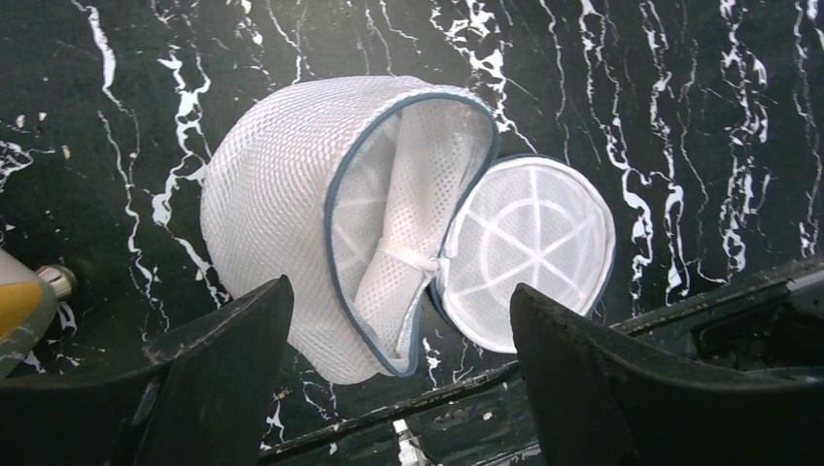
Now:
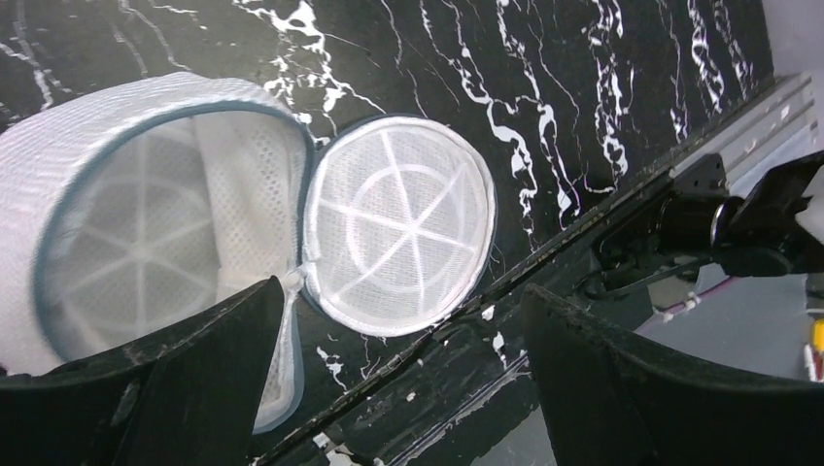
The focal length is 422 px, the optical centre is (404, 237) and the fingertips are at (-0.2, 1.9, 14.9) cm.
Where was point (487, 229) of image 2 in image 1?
[598, 279]
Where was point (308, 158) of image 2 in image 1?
[482, 167]
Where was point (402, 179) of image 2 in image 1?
[540, 211]
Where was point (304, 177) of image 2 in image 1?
[471, 183]
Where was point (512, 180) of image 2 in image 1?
[630, 243]
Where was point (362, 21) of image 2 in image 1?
[539, 76]
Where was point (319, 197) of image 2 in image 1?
[467, 207]
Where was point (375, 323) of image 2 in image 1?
[479, 332]
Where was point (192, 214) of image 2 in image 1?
[367, 192]
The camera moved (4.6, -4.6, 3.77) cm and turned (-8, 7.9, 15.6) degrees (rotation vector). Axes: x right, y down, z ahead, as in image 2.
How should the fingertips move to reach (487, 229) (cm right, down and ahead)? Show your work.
In image 1: (598, 279)
Lens distortion: small
Without the rotation = (598, 279) rotated by (8, -7.9, -15.6) degrees = (529, 176)
Shift in y = 176 - 229 = -53 px
Pixels from centre = 176 - 237 = -61 px
Depth = (focal length * move down - pixels from centre * move ahead) / shift = (422 * (-4.6) - (-61) * 3.77) / (-53) = (-1941.2 - (-229.97)) / (-53) = -1711.23 / (-53) = 32.3 cm
Right of the camera = (x - centre x) * depth / focal length = (487 - 404) * 32.3 / 422 = 6.4 cm
Down from the camera = (y - centre y) * depth / focal length = (229 - 237) * 32.3 / 422 = -0.6 cm
From the fingertips = (right, down, depth) - fingertips = (6.4, -0.6, 32.3) - (-0.2, 1.9, 14.9) = (6.6, -2.5, 17.4) cm
Would the fingertips close on that exact spot? no
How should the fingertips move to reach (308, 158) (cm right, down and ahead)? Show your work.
In image 1: (482, 167)
Lens distortion: small
Without the rotation = (482, 167) rotated by (8, -7.9, -15.6) degrees = (395, 95)
Shift in x = 395 - 308 = 87 px
Pixels from centre = 395 - 404 = -9 px
Depth = (focal length * move right - pixels from centre * move ahead) / shift = (422 * 4.6 - (-9) * 3.77) / 87 = (1941.2 - (-33.93)) / 87 = 1975.13 / 87 = 22.7 cm
Right of the camera = (x - centre x) * depth / focal length = (308 - 404) * 22.7 / 422 = -5.2 cm
Down from the camera = (y - centre y) * depth / focal length = (158 - 237) * 22.7 / 422 = -4.2 cm
From the fingertips = (right, down, depth) - fingertips = (-5.2, -4.2, 22.7) - (-0.2, 1.9, 14.9) = (-5.0, -6.1, 7.8) cm
Would the fingertips close on that exact spot? no
